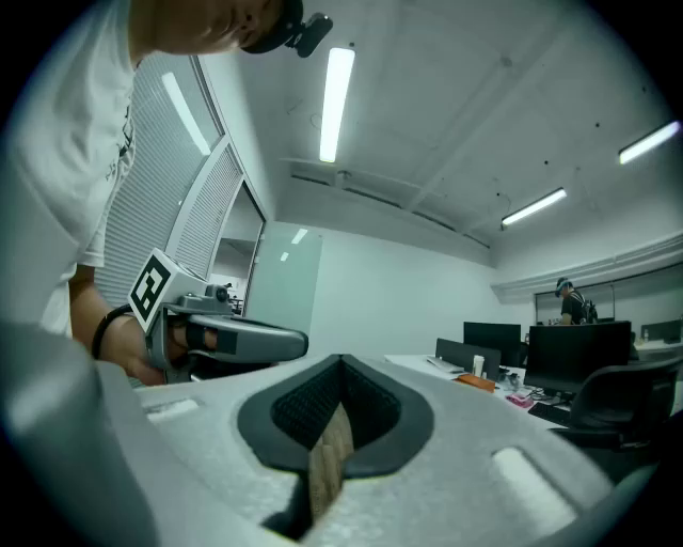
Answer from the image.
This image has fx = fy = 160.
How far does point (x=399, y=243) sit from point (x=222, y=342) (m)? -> 3.18 m or so.
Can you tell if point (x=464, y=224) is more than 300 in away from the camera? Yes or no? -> no
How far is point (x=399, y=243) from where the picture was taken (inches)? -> About 118 in.
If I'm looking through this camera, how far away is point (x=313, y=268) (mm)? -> 2369 mm, roughly.
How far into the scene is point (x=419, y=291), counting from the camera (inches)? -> Roughly 106 in.
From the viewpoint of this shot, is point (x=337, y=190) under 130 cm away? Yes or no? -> no
